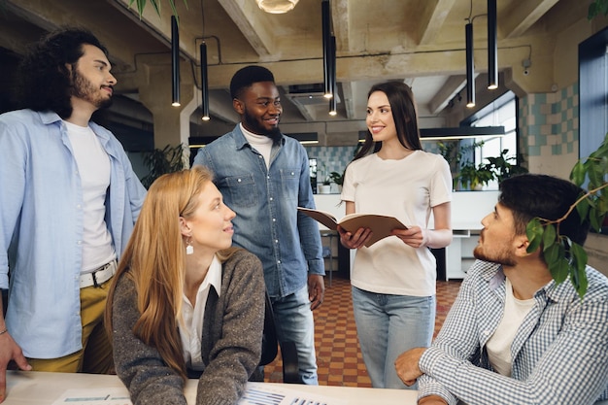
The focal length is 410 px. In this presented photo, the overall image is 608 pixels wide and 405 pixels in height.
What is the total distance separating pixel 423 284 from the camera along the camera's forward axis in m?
1.58

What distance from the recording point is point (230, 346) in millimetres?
1191

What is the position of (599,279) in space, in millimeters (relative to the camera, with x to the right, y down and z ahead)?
(755, 196, 1051)

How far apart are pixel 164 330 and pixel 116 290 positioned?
0.66ft

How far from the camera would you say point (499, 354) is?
1.18 m

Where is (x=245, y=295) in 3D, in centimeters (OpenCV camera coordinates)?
(-18, 29, 127)

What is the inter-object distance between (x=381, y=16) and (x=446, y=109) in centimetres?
620

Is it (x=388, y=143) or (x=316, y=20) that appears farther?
(x=316, y=20)

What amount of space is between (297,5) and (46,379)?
454 centimetres

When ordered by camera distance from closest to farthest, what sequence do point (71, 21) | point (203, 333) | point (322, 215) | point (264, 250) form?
point (203, 333)
point (322, 215)
point (264, 250)
point (71, 21)

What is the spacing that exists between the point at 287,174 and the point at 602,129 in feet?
14.1

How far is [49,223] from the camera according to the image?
141 centimetres

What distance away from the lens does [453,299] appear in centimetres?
490

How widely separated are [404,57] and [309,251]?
4.48m

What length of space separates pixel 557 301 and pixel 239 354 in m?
0.86

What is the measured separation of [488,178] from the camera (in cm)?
583

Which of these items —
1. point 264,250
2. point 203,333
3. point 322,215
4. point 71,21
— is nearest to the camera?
point 203,333

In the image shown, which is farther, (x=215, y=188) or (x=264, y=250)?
(x=264, y=250)

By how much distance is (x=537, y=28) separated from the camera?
5.40 meters

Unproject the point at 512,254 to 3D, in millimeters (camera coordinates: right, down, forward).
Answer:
(588, 148, 1162)

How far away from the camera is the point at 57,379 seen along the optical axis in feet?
3.88

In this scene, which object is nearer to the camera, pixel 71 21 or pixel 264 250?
pixel 264 250

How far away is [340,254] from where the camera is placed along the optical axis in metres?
6.41
